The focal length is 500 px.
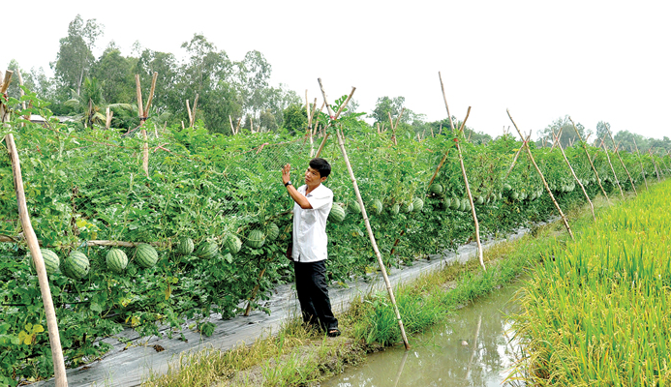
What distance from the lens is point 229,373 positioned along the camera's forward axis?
3836 mm

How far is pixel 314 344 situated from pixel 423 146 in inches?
158

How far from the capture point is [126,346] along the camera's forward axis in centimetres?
422

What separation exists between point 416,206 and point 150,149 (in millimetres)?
3678

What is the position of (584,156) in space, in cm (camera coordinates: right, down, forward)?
(766, -114, 1532)

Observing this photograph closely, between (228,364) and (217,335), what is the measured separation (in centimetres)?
80

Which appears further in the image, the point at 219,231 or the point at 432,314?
the point at 432,314

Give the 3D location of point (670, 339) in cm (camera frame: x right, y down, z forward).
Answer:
(204, 89, 301)

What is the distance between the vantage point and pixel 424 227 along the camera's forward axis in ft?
25.7

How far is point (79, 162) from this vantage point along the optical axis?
3474 millimetres

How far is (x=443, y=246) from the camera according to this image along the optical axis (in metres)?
8.54

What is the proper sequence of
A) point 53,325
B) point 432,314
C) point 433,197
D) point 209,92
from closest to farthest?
point 53,325 → point 432,314 → point 433,197 → point 209,92

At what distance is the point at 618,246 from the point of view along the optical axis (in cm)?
576

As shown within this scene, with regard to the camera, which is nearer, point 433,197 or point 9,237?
point 9,237

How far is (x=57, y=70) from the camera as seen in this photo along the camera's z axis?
4426 centimetres

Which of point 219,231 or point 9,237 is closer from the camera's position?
point 9,237

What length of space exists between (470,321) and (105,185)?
425 cm

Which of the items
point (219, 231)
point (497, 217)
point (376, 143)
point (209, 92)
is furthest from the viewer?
point (209, 92)

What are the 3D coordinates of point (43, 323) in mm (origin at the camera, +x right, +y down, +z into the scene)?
(-1935, 862, 3253)

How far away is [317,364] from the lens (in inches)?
166

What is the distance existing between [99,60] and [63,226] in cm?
4816

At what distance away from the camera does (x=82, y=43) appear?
44367mm

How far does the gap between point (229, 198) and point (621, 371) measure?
3.44m
